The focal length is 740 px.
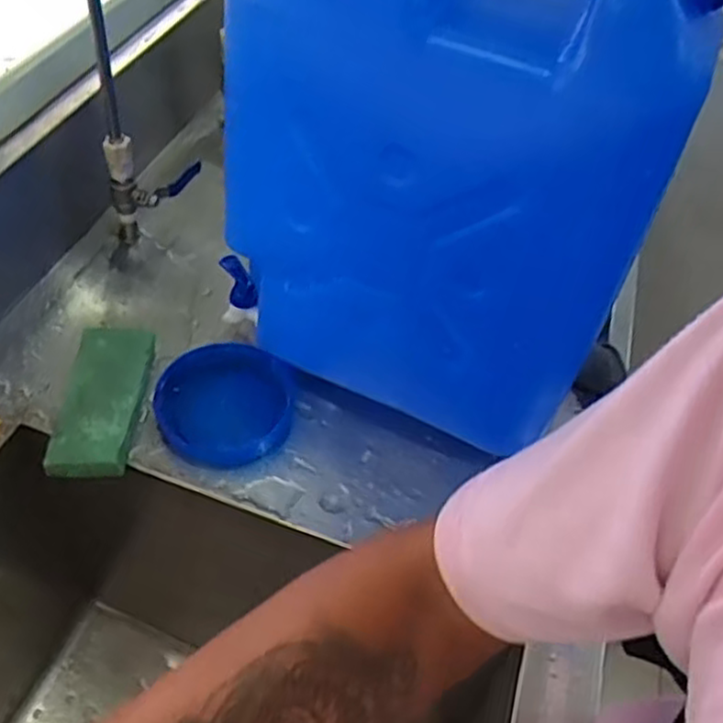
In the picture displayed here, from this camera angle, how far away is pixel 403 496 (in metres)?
0.651

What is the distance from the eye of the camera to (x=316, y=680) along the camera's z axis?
1.151 ft

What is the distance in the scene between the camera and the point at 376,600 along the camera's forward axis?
1.155ft

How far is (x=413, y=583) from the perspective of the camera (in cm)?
35.4

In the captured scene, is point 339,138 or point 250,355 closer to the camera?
point 339,138

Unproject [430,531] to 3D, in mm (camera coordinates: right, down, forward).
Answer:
(32, 81, 364)

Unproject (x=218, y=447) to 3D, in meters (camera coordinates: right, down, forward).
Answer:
(-0.125, 0.074, 0.645)

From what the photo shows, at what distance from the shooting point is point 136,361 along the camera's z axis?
2.200ft

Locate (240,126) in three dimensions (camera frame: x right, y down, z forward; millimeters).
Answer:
(-91, -177, 537)

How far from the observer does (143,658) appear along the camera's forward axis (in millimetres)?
916

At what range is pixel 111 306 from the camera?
776 mm

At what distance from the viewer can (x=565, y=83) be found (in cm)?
43.9

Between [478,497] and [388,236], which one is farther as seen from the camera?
[388,236]

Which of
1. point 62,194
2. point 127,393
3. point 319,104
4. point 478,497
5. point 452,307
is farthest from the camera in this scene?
point 62,194

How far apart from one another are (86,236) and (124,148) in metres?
0.113

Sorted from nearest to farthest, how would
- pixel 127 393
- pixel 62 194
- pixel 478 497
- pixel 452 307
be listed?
pixel 478 497, pixel 452 307, pixel 127 393, pixel 62 194

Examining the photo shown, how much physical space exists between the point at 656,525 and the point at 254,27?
0.395 meters

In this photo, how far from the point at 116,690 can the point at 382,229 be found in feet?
2.220

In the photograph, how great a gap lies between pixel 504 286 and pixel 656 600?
0.287 m

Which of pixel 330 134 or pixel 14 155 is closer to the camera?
pixel 330 134

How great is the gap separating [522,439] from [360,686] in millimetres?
329

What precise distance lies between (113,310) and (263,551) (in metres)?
0.307

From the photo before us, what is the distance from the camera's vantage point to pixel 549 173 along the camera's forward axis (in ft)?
1.532
